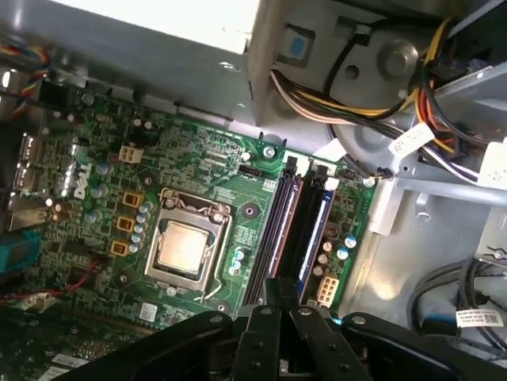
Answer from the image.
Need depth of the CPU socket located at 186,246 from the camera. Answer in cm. 22.1 centimetres
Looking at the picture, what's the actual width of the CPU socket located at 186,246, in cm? 5.1 centimetres
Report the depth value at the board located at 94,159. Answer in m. 0.222 metres
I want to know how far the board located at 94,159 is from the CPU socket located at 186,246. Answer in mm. 91 millimetres
